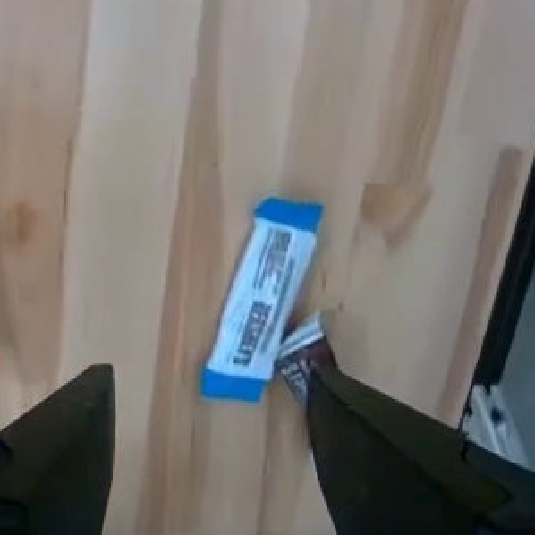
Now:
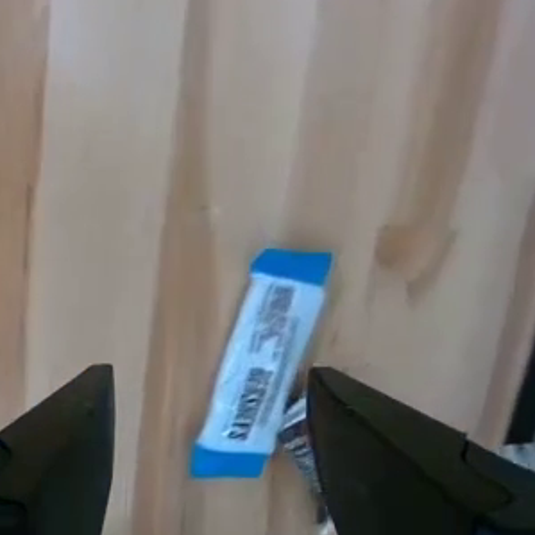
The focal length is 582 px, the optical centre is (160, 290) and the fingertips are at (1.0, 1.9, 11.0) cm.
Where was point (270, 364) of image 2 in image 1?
[270, 299]
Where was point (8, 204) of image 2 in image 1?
[52, 154]
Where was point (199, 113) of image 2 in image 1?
[212, 83]
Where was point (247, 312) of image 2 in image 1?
[251, 252]
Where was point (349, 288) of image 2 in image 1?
[337, 237]
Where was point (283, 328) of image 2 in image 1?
[282, 267]
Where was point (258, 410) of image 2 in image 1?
[259, 339]
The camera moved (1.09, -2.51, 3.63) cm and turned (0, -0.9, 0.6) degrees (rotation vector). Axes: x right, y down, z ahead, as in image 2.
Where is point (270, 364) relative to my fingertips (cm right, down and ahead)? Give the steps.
Same point in image 1: (270, 299)
Lens distortion: small
Corrected for the turn = (270, 299) rotated by (0, 0.9, -0.6) degrees = (280, 298)
Disparity in y = 298 - 364 = -66 px
Pixels from centre = 298 - 290 = 8 px
Depth = (focal length · move down - pixels from centre · move ahead) / disparity = (582 · (-2.51) - 8 · 3.63) / (-66) = (-1460.82 - 29.04) / (-66) = -1489.86 / (-66) = 22.6 cm
Right of the camera = (x - centre x) · depth / focal length = (270 - 160) · 22.6 / 582 = 4.3 cm
Down from the camera = (y - centre y) · depth / focal length = (364 - 290) · 22.6 / 582 = 2.9 cm
From the fingertips = (right, down, depth) - fingertips = (4.3, 2.9, 22.6) - (1.0, 1.9, 11.0) = (3.3, 1.0, 11.6) cm
Between the fingers? no
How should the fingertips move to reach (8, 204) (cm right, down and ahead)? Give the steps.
Same point in image 1: (52, 154)
Lens distortion: small
Corrected for the turn = (52, 154) rotated by (0, 0.9, -0.6) degrees = (60, 155)
Disparity in x = 60 - 8 = 52 px
Pixels from centre = 60 - 160 = -100 px
Depth = (focal length · move right - pixels from centre · move ahead) / disparity = (582 · 1.09 - (-100) · 3.63) / 52 = (634.38 - (-363)) / 52 = 997.38 / 52 = 19.2 cm
Right of the camera = (x - centre x) · depth / focal length = (8 - 160) · 19.2 / 582 = -5.0 cm
Down from the camera = (y - centre y) · depth / focal length = (204 - 290) · 19.2 / 582 = -2.8 cm
From the fingertips = (right, down, depth) - fingertips = (-5.0, -2.8, 19.2) - (1.0, 1.9, 11.0) = (-6.0, -4.7, 8.2) cm
Between the fingers? no
